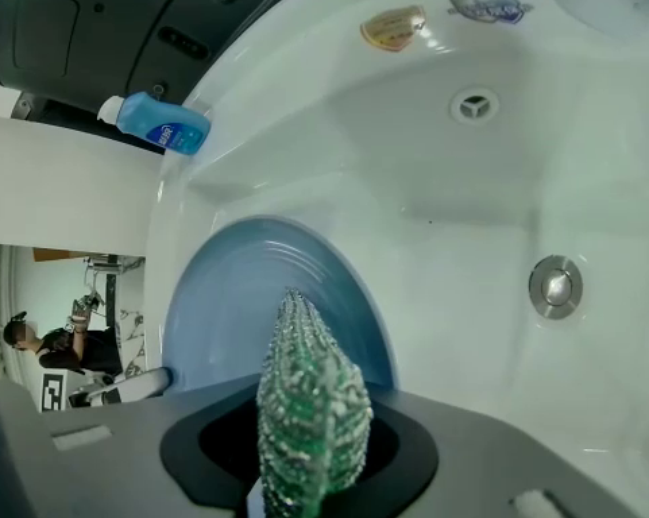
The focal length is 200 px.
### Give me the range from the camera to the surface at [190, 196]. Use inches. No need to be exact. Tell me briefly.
The camera is separated from the surface at [190, 196] by 8 inches.

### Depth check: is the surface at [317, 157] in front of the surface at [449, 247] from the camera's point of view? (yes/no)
yes

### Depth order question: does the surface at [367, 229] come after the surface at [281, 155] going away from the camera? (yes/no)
yes

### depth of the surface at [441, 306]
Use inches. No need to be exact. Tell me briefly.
Along the camera's viewing axis, the surface at [441, 306] is 7 inches out.

